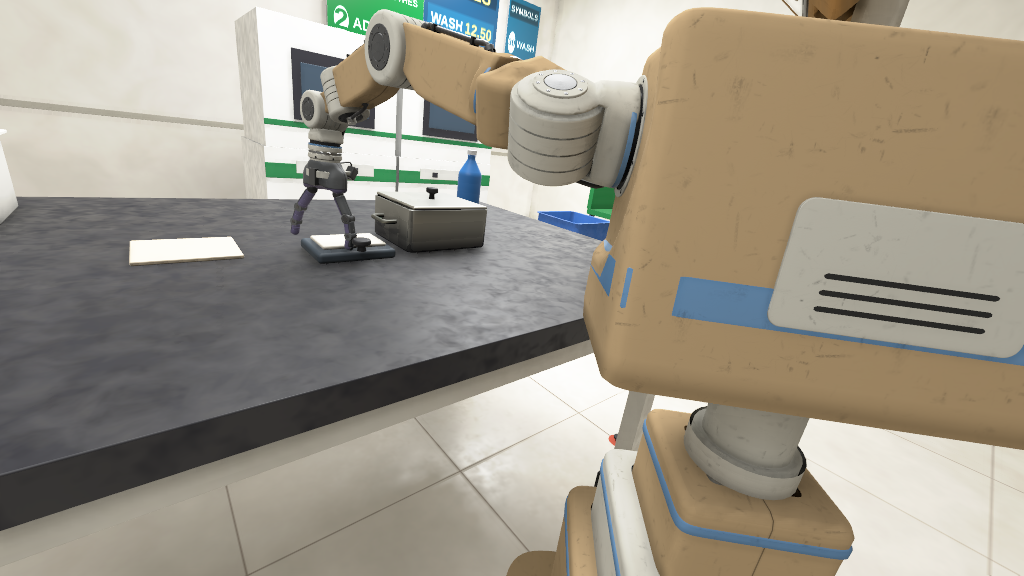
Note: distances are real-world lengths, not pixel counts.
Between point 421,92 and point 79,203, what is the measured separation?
3.379 ft

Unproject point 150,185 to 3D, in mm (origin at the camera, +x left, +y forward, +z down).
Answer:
(2662, 3022, -755)

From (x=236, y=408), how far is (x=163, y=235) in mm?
674

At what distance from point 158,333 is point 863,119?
2.379 feet

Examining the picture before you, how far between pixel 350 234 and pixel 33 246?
51.1 cm

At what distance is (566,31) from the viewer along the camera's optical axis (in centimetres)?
471.4

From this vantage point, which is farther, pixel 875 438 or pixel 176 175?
pixel 176 175

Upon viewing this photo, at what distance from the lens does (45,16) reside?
246.6 centimetres

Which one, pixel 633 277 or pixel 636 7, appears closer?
pixel 633 277

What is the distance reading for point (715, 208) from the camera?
0.306 m

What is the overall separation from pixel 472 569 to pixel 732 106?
1.174m

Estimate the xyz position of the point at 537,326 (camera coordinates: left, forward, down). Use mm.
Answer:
(-41, 655, 61)

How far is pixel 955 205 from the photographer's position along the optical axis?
11.54 inches

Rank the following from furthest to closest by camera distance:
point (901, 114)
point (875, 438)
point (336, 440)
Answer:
point (875, 438) → point (336, 440) → point (901, 114)

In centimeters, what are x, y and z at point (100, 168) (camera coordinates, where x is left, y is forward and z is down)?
(283.6, 282.8, -82.4)

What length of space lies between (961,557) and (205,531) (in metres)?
2.221

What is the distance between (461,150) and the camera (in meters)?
2.903

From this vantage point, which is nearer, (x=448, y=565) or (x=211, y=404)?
(x=211, y=404)

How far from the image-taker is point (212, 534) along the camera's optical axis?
3.459ft

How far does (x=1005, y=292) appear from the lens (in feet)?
0.994

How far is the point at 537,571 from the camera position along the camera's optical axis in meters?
0.869

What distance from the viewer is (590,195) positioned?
398.7 centimetres

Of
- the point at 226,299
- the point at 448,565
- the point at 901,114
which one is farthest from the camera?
the point at 448,565
